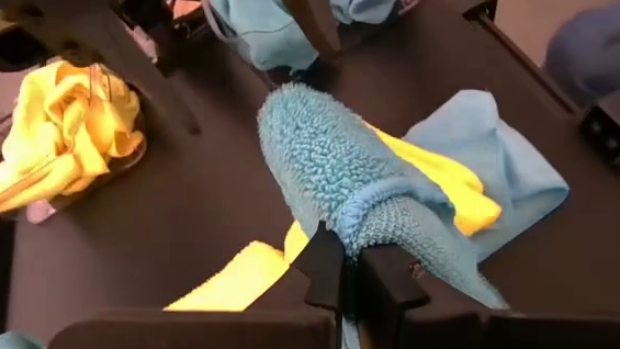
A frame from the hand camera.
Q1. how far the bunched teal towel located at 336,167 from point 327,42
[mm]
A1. Approximately 64mm

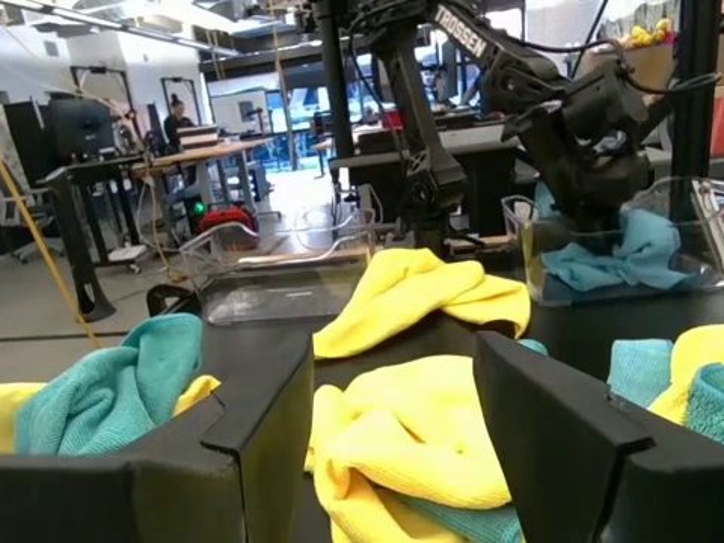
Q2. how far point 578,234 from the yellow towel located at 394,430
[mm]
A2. Approximately 375mm

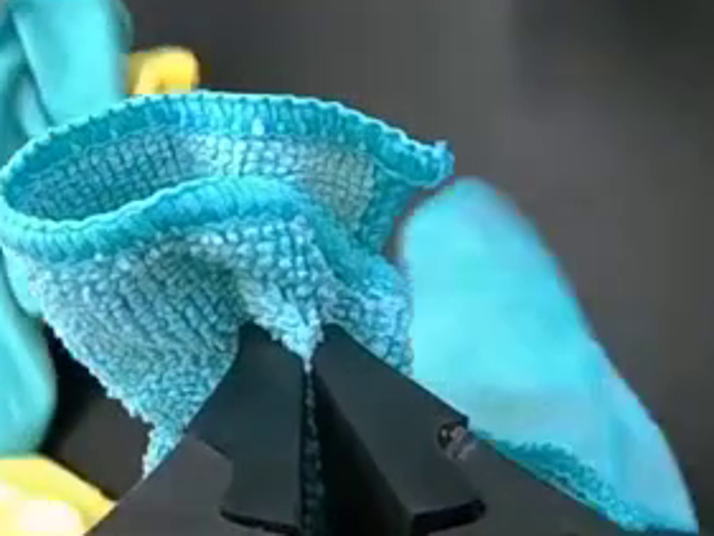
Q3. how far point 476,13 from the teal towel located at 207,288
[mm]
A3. Approximately 327mm

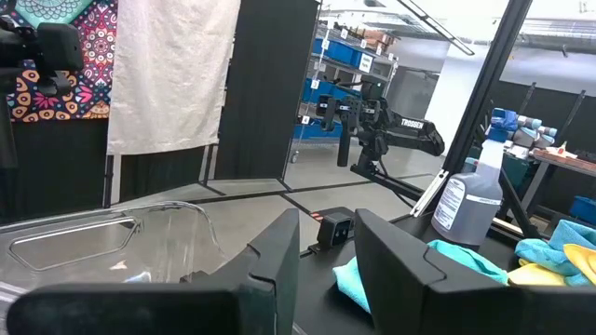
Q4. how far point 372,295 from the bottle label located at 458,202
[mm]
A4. Approximately 592mm

